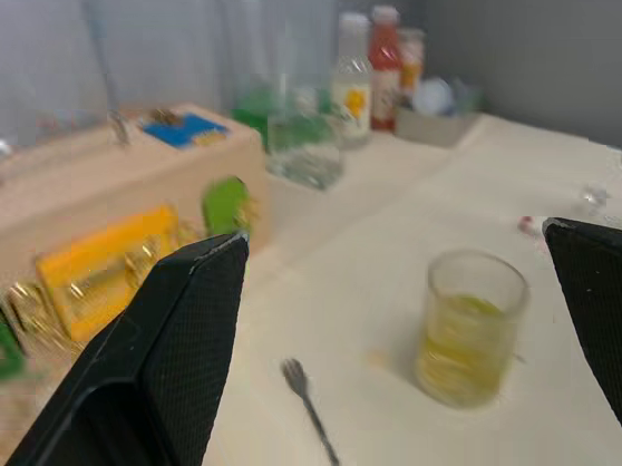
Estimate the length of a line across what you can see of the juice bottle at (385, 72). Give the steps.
Physical span ≈ 19.1 cm
Edges: (385, 6), (385, 129)
Span in the image = 129 − 6 = 123 px
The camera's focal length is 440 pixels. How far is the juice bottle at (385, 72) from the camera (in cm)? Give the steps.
Depth = focal length × physical span / span in the image = 440 × 19.1 / 123 = 68.3 cm
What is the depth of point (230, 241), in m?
0.091
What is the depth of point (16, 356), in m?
0.305
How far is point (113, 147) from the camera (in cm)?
34.9
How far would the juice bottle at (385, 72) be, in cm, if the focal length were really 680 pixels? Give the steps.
Depth = focal length × physical span / span in the image = 680 × 19.1 / 123 = 105.6 cm
